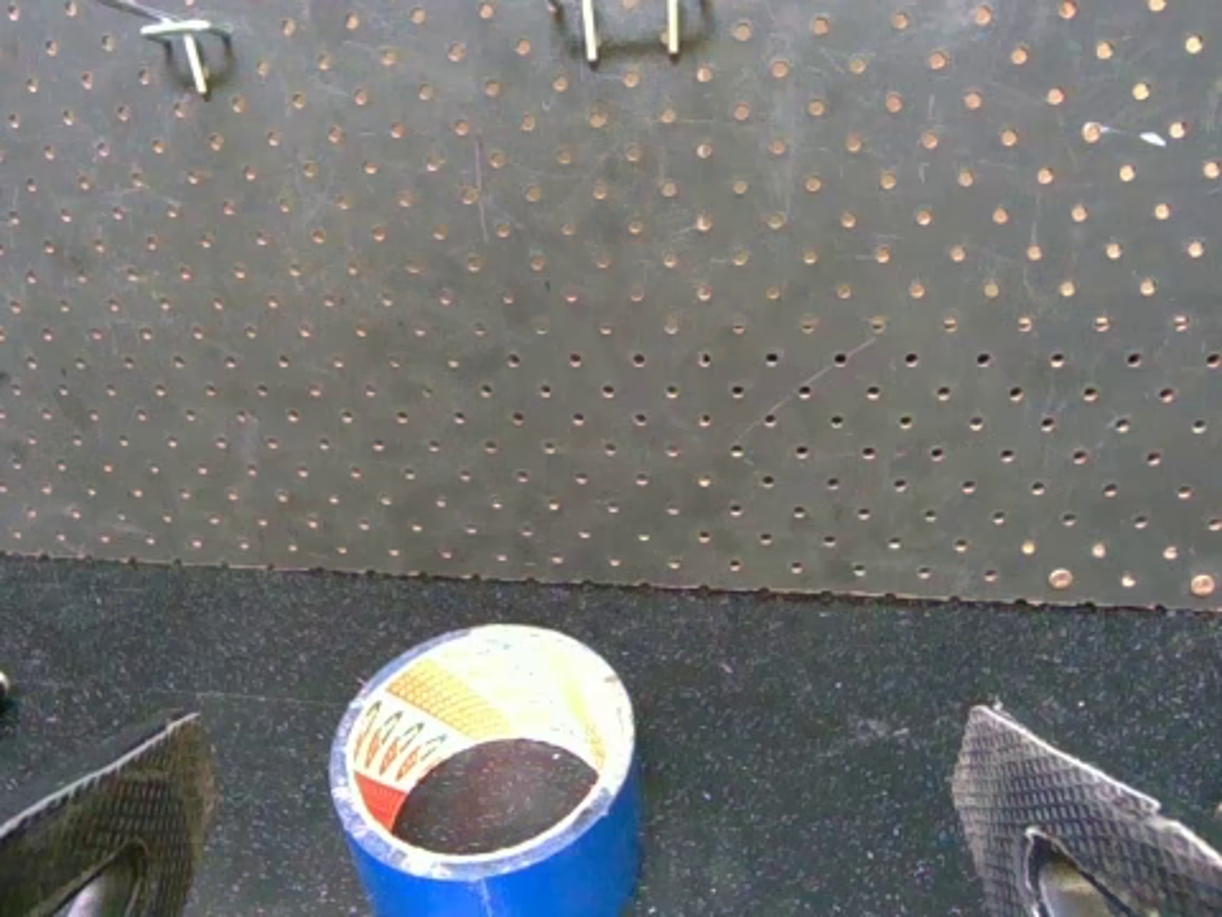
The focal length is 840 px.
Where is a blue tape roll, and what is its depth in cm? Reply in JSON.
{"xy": [497, 683], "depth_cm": 27.4}
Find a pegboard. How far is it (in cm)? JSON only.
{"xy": [882, 296], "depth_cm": 31.1}
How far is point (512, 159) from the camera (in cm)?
31.5
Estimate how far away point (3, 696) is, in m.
0.340
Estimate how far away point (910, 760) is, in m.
0.279
